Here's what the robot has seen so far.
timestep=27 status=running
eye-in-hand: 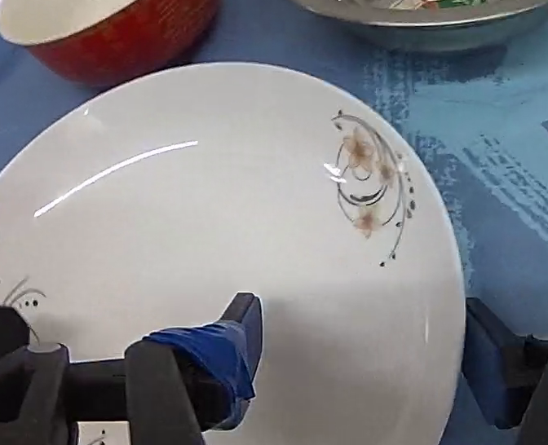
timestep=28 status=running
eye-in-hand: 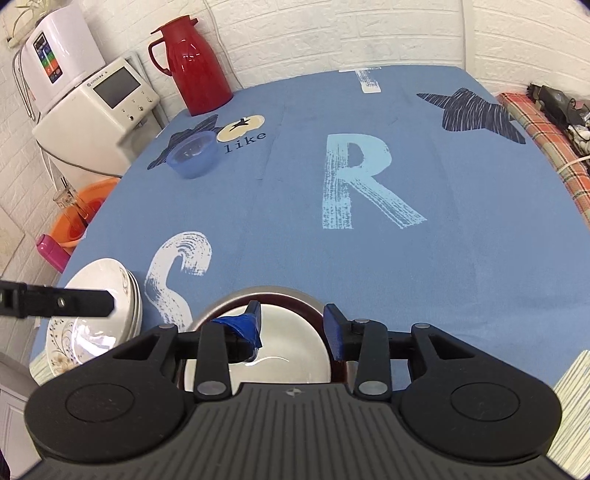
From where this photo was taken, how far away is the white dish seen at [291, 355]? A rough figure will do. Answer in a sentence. The depth is 0.21m.
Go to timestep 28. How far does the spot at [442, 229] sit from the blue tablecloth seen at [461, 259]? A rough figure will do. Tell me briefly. About 0.04m, straight-line.
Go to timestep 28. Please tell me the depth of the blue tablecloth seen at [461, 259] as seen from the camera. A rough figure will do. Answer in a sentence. The blue tablecloth seen at [461, 259] sits about 0.24m away.
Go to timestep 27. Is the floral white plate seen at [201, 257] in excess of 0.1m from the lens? yes
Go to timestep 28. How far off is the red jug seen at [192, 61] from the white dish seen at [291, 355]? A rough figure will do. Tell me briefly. Roughly 0.73m in a straight line.
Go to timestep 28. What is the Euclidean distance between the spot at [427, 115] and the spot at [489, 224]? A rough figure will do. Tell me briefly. Close to 0.26m.
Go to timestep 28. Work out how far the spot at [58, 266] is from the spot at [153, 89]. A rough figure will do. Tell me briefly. approx 0.65m
